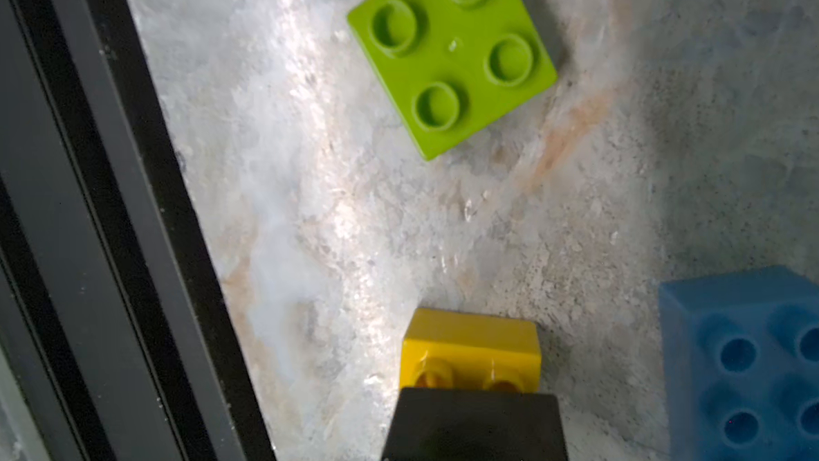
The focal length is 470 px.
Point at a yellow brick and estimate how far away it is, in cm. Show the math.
Position in the image: (459, 349)
Opposite edges: (402, 346), (540, 353)
Size in the image = √((540 - 402)² + (353 - 346)²) = 138 px
Real size ≈ 3.1 cm
Distance = focal length × real size / size in the image = 470 × 3.1 / 138 = 10.6 cm
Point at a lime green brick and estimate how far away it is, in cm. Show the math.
Position in the image: (445, 32)
Opposite edges: (382, 82), (522, 3)
Size in the image = √((522 - 382)² + (82 - 3)²) = 161 px
Real size ≈ 3.0 cm
Distance = focal length × real size / size in the image = 470 × 3.0 / 161 = 8.8 cm
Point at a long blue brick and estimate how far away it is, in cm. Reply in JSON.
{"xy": [750, 329], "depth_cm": 10.0}
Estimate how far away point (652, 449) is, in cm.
12.9
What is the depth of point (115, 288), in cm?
12.3
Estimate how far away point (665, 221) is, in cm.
11.4
